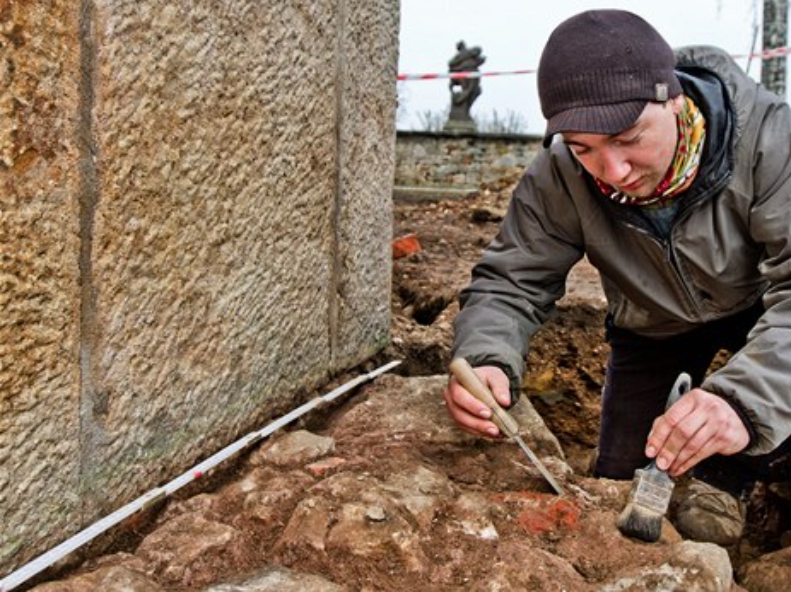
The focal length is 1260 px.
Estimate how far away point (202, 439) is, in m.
1.760
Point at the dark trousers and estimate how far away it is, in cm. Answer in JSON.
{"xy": [656, 379], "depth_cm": 239.2}
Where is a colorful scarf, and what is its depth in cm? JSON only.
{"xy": [679, 164], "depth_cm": 188.8}
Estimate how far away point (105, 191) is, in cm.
153.2
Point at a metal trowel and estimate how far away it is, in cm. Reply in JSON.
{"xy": [498, 415], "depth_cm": 180.3}
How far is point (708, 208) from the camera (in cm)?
196.0
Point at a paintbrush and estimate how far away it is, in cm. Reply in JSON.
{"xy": [651, 488], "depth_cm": 168.0}
